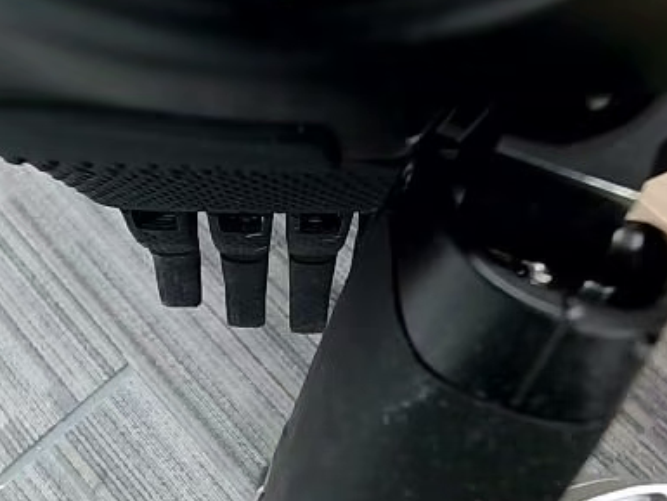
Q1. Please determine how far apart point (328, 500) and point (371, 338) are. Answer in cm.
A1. 3 centimetres

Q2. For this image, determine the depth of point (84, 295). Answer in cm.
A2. 58 centimetres

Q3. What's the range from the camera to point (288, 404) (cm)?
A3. 55 centimetres

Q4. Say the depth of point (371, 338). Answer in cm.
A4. 8 centimetres

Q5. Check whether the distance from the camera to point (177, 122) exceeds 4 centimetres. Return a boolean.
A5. True

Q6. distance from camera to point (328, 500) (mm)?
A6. 84 millimetres

